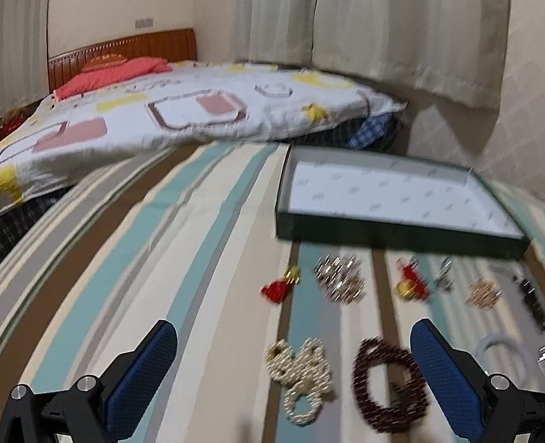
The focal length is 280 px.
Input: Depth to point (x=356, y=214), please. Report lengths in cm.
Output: Depth: 34.2 cm.
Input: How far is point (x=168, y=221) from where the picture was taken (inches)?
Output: Depth: 12.8 in.
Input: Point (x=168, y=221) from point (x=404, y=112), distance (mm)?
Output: Looks like 1055 mm.
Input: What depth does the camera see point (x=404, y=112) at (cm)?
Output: Point (x=404, y=112) sits about 101.4 cm away.
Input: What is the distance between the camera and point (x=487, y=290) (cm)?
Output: 23.0 cm.
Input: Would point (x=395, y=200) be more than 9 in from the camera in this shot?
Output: yes
